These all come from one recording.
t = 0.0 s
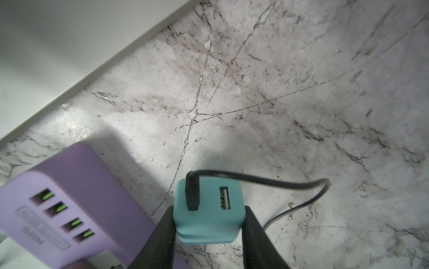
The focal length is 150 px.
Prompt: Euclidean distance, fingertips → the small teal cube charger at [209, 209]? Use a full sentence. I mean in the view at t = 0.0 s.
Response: The straight-line distance between the gripper tips and the small teal cube charger at [209, 209] is 17 mm.

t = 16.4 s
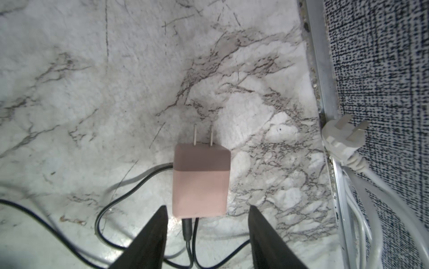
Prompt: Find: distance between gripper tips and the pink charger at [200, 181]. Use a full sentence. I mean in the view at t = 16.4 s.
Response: Measured at the fingertips, my distance to the pink charger at [200, 181] is 21 mm.

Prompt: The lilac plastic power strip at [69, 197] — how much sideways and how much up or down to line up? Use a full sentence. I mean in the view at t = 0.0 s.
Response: Aiming the tool tip at the lilac plastic power strip at [69, 197] without moving forward requires 75 mm to the left and 22 mm up.

